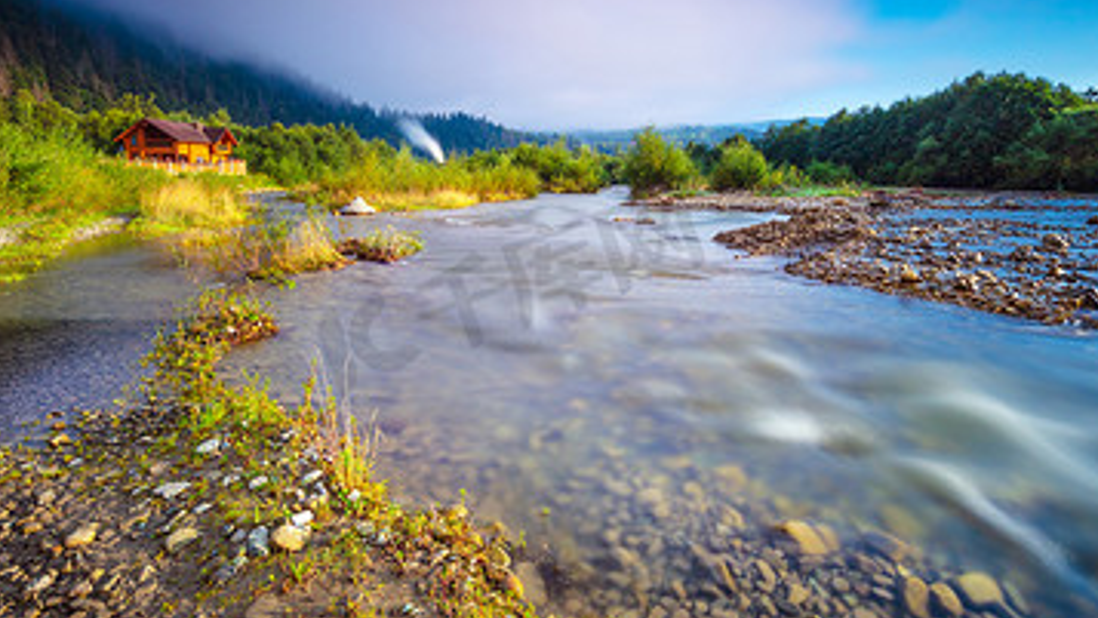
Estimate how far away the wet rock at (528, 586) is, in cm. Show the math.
Edge pixels: (523, 561), (539, 606)
Actual span: about 27.5 cm
Span in the image = sqrt((539 - 523)^2 + (606 - 561)^2) = 48 px
Focal length: about 530 px
Depth = focal length * actual span / span in the image = 530 * 27.5 / 48 = 303.6 cm
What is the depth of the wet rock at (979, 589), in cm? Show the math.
Edge pixels: (958, 589), (1002, 589)
Actual span: about 24.8 cm
Span in the image = 1002 - 958 = 44 px
Depth = focal length * actual span / span in the image = 530 * 24.8 / 44 = 298.7 cm
